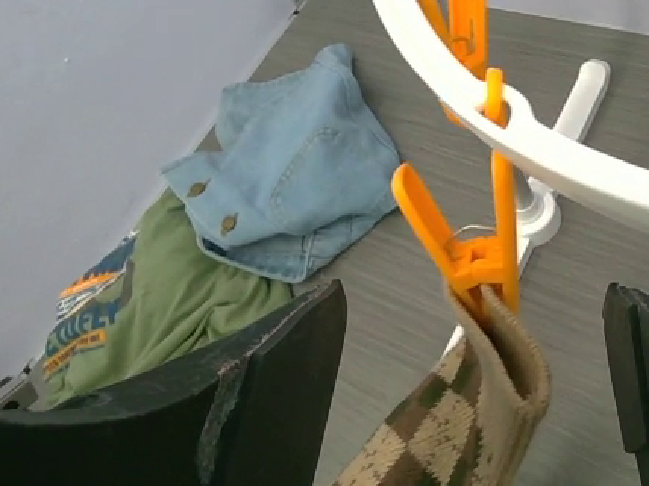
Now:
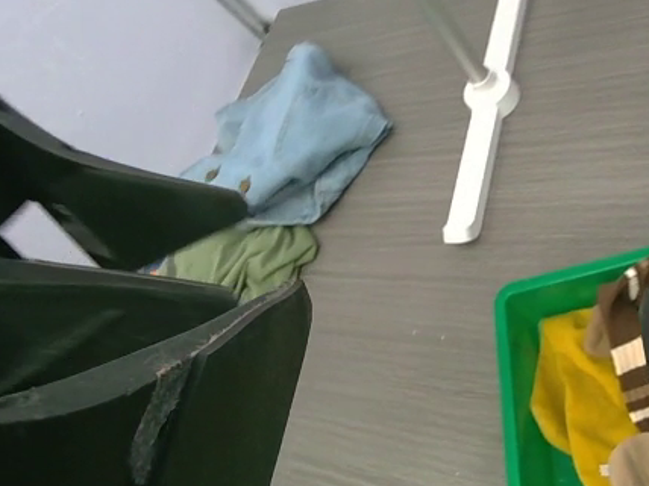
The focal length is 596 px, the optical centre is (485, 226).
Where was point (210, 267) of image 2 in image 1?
[169, 301]
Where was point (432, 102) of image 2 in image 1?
[462, 186]
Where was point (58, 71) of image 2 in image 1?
[48, 10]
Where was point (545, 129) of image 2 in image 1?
[575, 283]
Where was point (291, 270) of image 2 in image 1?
hidden
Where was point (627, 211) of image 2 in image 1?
hidden
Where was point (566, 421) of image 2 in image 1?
out of view
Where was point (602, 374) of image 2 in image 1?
out of view
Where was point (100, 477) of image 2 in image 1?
on the gripper
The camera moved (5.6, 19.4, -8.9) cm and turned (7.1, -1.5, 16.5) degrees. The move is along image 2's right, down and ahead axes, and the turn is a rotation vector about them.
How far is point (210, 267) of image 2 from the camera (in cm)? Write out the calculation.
Same point in image 1: (169, 301)
Lens distortion: small
Without the rotation = (169, 301) rotated by (-7.1, 1.5, -16.5) degrees = (224, 462)
Parallax in y = 462 - 267 = 195 px
Pixels from centre = 462 - 226 = 236 px
Depth = (focal length * move down - pixels from centre * move ahead) / parallax = (596 * 19.4 - 236 * (-8.9)) / 195 = (11562.4 - (-2100.4)) / 195 = 13662.8 / 195 = 70.1 cm
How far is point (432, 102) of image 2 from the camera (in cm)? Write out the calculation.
Same point in image 1: (462, 186)
Lens distortion: small
Without the rotation = (462, 186) rotated by (-7.1, 1.5, -16.5) degrees = (478, 265)
Parallax in y = 265 - 102 = 163 px
Pixels from centre = 265 - 226 = 39 px
Depth = (focal length * move down - pixels from centre * move ahead) / parallax = (596 * 19.4 - 39 * (-8.9)) / 163 = (11562.4 - (-347.1)) / 163 = 11909.5 / 163 = 73.1 cm
